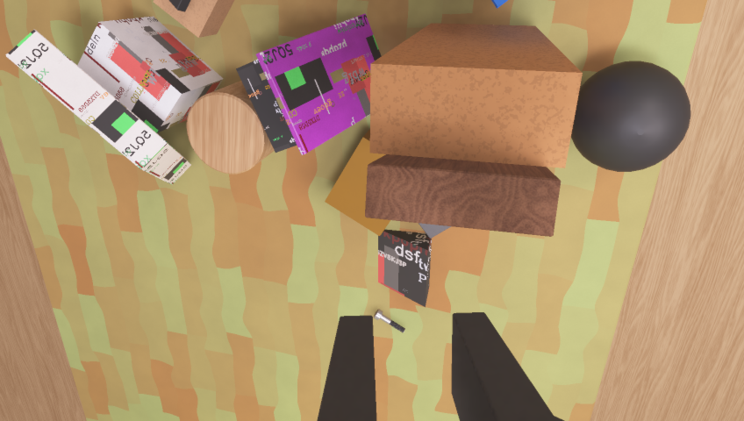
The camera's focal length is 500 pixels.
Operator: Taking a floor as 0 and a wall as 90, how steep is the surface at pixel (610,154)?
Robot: 37 deg.
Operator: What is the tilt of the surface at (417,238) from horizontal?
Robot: 90 deg.
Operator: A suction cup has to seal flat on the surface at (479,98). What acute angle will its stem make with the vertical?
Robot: 0 deg.
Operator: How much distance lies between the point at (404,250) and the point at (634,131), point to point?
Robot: 187 millimeters.
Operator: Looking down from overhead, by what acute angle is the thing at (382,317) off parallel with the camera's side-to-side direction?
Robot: 30 deg.
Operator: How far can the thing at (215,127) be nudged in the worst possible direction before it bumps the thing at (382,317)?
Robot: 167 millimeters.
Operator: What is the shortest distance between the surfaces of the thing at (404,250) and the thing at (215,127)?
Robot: 103 millimeters.
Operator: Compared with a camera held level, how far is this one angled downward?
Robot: 63 deg.
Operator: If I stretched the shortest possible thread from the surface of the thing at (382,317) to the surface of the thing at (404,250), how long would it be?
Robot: 26 millimeters.
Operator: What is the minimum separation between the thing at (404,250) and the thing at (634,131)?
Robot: 128 millimeters.
